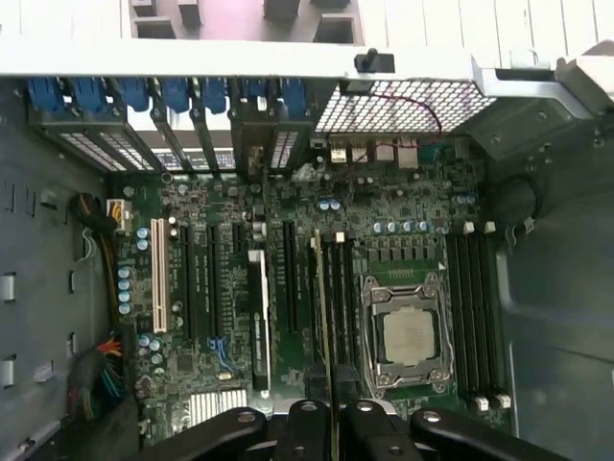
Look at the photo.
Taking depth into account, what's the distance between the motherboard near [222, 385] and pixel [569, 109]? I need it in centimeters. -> About 29.8 cm
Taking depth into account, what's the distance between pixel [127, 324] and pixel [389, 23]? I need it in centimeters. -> About 35.8 cm
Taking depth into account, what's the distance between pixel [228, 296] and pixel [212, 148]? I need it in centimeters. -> About 11.8 cm
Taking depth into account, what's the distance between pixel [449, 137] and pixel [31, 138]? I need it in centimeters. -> About 28.9 cm
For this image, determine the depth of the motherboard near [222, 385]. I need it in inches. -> About 11.7 in
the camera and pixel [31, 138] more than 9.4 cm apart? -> Yes
